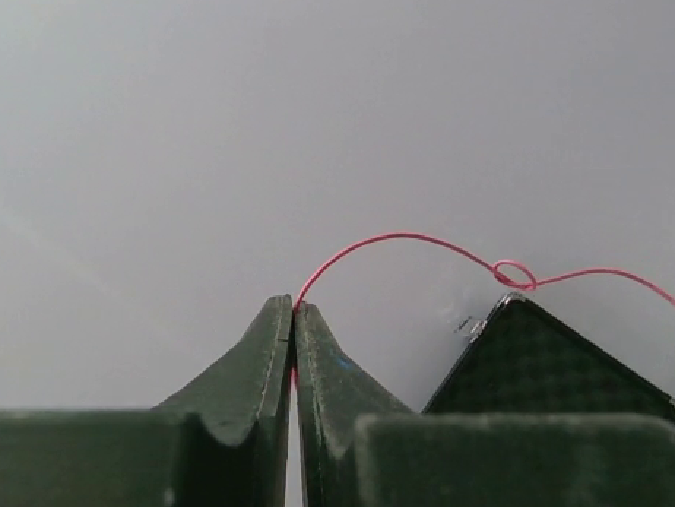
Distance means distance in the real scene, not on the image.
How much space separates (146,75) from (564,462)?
0.624 metres

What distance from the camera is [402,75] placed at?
62.3 centimetres

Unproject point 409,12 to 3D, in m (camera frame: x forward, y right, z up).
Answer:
(0.622, 0.078, 0.262)

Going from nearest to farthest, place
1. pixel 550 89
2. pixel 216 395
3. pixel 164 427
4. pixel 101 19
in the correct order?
pixel 164 427
pixel 216 395
pixel 101 19
pixel 550 89

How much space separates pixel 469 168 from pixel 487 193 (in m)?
0.034

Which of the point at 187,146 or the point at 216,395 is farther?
the point at 187,146

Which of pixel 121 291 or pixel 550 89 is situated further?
pixel 550 89

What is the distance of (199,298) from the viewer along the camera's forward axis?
0.603 metres

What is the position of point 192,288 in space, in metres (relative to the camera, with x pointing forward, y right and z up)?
(0.601, -0.155, -0.037)

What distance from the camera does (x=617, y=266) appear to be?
0.662 meters

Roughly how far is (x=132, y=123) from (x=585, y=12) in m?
0.513

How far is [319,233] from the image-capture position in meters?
0.618

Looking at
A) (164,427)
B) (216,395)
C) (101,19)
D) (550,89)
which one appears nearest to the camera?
(164,427)

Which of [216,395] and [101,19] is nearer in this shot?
[216,395]

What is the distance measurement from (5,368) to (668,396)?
682mm

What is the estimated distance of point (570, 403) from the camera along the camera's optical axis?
0.605 meters

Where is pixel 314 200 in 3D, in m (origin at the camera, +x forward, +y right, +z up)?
(0.616, -0.025, 0.057)

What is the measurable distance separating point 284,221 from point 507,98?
0.923ft

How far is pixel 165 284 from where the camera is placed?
59.7 centimetres

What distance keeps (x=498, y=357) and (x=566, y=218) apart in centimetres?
17.7

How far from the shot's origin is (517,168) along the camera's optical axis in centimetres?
64.5

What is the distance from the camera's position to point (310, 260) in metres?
0.618

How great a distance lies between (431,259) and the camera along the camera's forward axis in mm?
636
